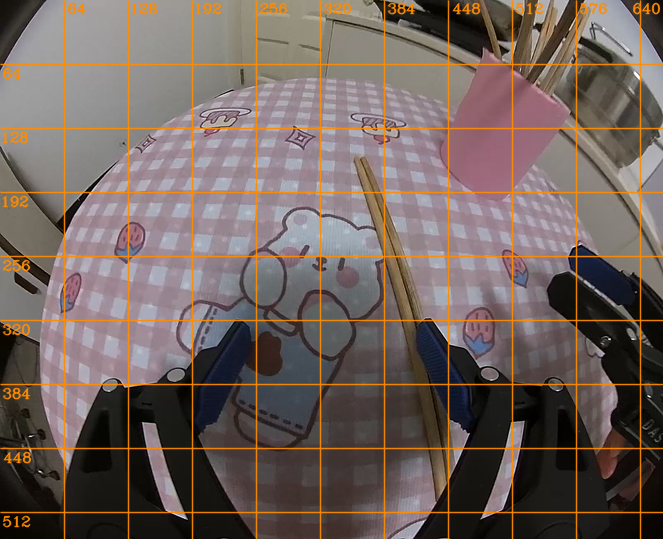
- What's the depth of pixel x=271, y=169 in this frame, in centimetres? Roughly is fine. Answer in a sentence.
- The depth is 17 centimeters.
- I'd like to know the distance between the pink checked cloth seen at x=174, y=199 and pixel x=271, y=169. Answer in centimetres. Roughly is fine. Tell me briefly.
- About 7 centimeters apart.
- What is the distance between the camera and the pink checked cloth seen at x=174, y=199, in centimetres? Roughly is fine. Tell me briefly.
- Around 15 centimeters.
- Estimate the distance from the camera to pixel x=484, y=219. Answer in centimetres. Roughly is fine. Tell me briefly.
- 18 centimeters.
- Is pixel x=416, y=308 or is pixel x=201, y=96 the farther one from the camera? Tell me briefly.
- Looks like pixel x=201, y=96.
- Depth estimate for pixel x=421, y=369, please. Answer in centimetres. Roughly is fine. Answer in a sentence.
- It's 12 centimeters away.
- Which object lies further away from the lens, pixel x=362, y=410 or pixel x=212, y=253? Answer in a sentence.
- My answer is pixel x=212, y=253.
